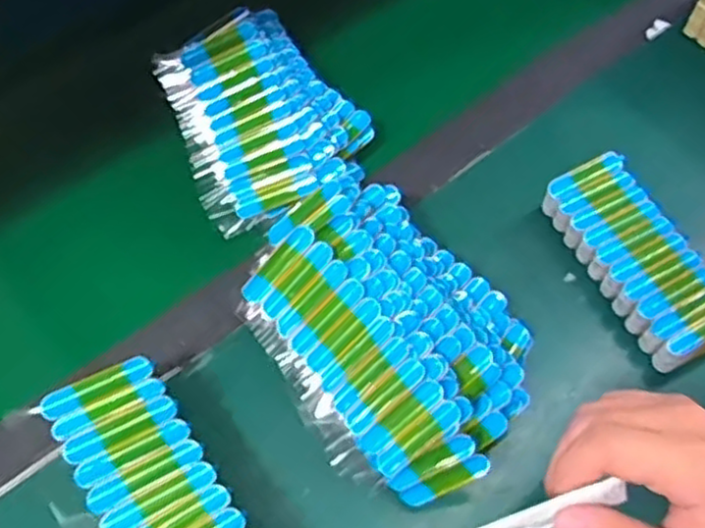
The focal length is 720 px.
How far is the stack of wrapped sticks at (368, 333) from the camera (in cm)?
46.8
